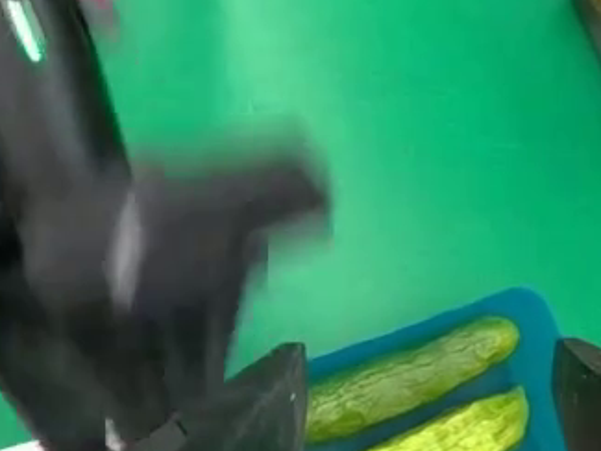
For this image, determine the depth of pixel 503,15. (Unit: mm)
504
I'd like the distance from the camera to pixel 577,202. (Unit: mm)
448
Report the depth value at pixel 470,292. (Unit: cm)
41.7
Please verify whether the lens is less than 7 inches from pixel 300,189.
Yes.
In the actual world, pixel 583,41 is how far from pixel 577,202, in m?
0.152
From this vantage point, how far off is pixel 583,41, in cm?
50.1
